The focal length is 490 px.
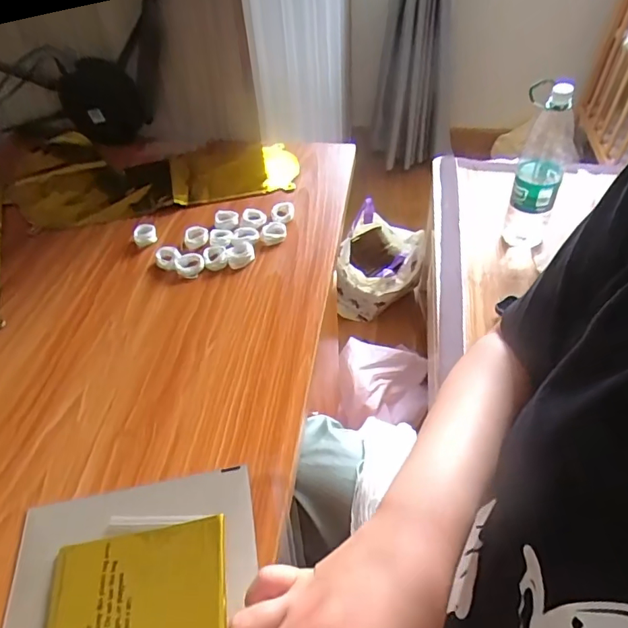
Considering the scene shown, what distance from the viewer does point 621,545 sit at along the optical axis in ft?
0.728

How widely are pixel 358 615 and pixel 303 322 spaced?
0.883ft

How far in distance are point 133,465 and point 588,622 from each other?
31.4 centimetres

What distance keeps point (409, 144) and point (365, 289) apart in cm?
78.0

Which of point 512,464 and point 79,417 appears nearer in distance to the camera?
point 512,464

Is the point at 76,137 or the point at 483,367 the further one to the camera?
the point at 76,137

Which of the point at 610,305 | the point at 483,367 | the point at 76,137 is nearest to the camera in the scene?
the point at 610,305

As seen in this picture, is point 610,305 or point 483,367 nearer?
point 610,305

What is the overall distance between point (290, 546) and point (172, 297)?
0.272 m

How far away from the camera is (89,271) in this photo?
526 mm

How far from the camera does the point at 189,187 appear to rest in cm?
62.8

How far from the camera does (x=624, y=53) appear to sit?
137.2 cm

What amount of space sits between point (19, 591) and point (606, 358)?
387 millimetres

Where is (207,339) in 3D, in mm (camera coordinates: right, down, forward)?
(-99, 23, 450)

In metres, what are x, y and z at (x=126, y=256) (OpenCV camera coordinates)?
(-0.210, -0.064, 0.544)

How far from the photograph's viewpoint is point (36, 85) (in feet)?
2.242

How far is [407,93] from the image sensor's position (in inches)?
64.10

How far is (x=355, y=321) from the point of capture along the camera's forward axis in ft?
4.759

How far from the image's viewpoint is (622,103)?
139.5 cm

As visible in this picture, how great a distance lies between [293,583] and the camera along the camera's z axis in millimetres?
283

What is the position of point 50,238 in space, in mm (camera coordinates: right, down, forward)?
(-311, -89, 573)

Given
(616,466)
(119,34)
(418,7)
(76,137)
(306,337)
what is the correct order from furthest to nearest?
(418,7) → (76,137) → (119,34) → (306,337) → (616,466)

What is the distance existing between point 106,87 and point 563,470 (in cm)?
69.6
